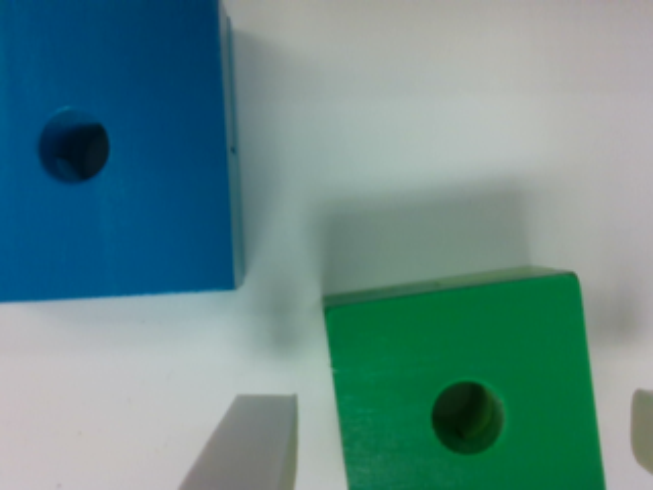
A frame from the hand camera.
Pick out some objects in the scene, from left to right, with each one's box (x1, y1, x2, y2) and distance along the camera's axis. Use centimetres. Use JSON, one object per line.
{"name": "blue block", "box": [0, 0, 243, 302], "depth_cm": 14.2}
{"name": "green block", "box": [324, 267, 604, 490], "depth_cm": 14.4}

